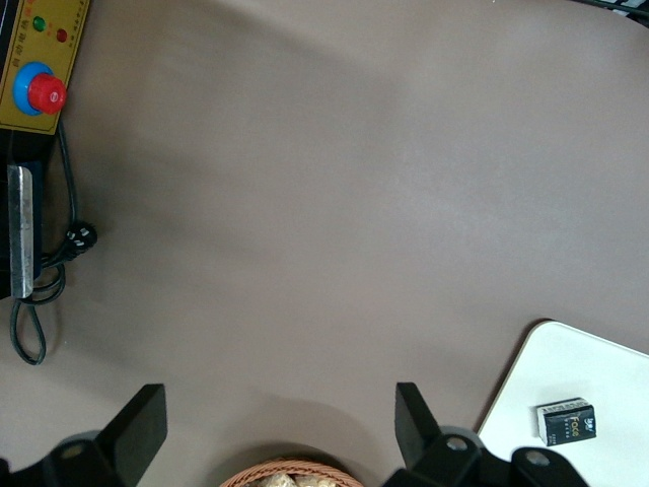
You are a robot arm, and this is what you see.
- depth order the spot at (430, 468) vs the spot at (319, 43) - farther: the spot at (319, 43)
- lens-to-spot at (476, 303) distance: 53.0 centimetres
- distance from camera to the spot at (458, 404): 55.6 centimetres
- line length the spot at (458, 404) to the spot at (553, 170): 34.0 centimetres
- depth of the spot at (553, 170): 49.8 centimetres
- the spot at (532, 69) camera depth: 47.9 centimetres
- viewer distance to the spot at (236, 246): 52.3 centimetres
